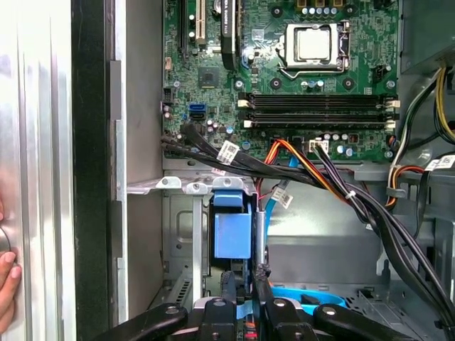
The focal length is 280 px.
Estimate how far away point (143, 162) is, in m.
0.250
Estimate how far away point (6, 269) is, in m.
0.323
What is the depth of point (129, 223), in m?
0.220
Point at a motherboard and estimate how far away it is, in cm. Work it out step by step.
Position in the image: (261, 71)
Endpoints: (163, 80), (396, 80)
Size in the image = 396 - 163 = 233 px
Physical size: about 24.3 cm
Distance from the camera = focal length * physical size / size in the image = 280 * 24.3 / 233 = 29.2 cm
